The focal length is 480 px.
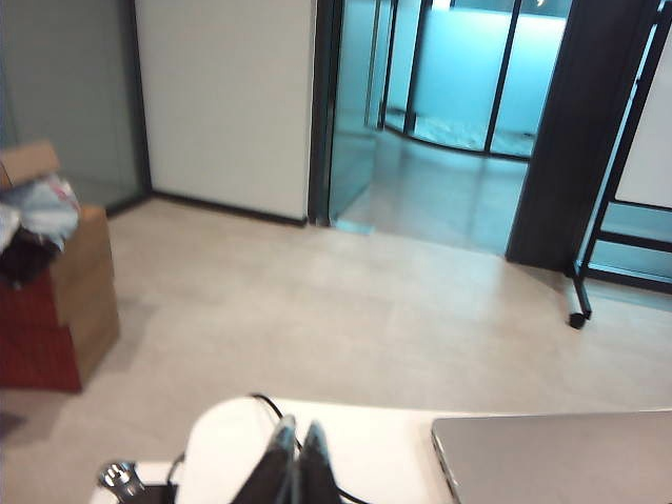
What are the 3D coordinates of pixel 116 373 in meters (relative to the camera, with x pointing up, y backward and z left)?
(-0.370, -1.478, 0.669)

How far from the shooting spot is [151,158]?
2772mm

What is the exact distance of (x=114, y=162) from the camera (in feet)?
8.332

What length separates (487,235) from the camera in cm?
270.8

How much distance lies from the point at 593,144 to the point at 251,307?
5.267 feet

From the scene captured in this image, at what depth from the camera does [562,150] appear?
6.944 feet

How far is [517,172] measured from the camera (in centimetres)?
400.7

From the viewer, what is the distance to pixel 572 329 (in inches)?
73.52

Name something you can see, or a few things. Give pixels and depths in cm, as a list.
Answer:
- desk (367, 452): 40.1 cm

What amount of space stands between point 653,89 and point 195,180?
2203mm

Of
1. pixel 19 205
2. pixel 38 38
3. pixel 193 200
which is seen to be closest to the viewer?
pixel 19 205

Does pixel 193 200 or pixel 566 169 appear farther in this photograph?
pixel 193 200

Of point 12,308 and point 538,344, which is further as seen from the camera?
point 538,344

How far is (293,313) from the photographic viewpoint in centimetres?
183.6

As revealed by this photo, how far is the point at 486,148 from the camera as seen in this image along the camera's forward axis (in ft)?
13.599

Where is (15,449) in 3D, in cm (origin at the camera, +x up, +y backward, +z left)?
(-49.4, -120.3, 79.9)

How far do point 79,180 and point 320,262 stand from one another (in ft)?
4.046

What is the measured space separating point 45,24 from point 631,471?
242.9 cm
